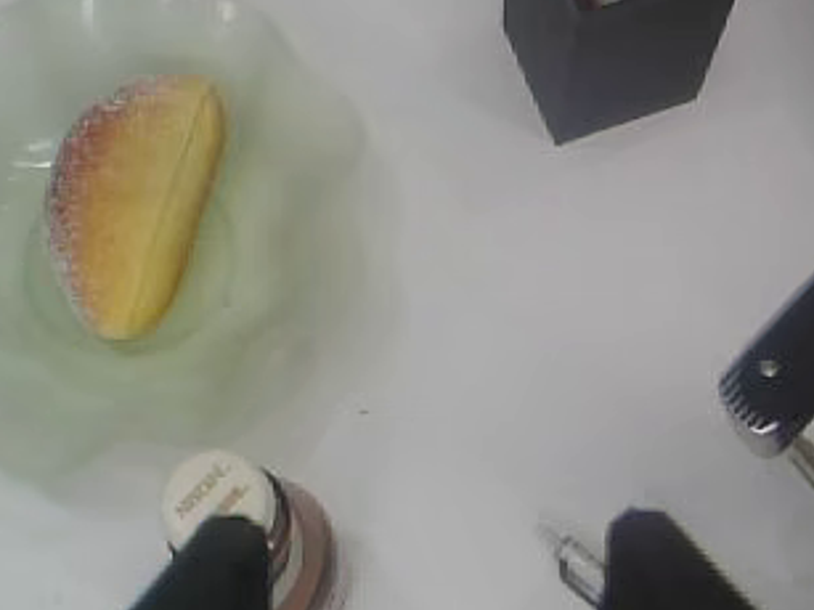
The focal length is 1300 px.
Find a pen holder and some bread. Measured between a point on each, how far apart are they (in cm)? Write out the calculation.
Pen holder: at (603, 67), depth ≈ 54.0 cm
Bread: at (136, 163), depth ≈ 52.7 cm
Offset across the image ≈ 19.5 cm
Depth offset = 54.0 − 52.7 = 1.3 cm
Distance = √(offset across the image² + depth offset²) = √(19.5² + 1.3²) = 19.5 cm
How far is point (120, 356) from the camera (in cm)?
55.4
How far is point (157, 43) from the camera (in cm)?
57.4
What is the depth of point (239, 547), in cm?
10.9
